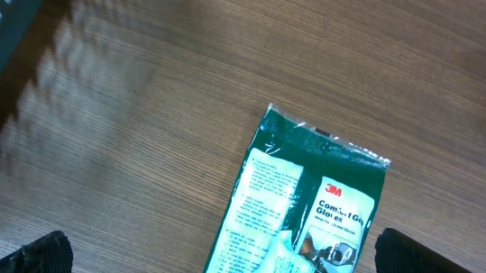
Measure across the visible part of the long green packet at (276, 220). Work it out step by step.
Real size: about 12.7 cm
Opposite edges: (229, 203), (360, 250)
Size in the image = sqrt((360 - 229)^2 + (250 - 203)^2) = 139 px
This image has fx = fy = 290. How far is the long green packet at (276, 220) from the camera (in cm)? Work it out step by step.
Distance = focal length * real size / size in the image = 290 * 12.7 / 139 = 26.5 cm
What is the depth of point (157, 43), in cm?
29.5
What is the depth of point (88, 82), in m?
0.28
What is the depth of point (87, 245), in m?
0.26
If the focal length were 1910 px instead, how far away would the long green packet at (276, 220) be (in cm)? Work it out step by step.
Distance = focal length * real size / size in the image = 1910 * 12.7 / 139 = 174.5 cm
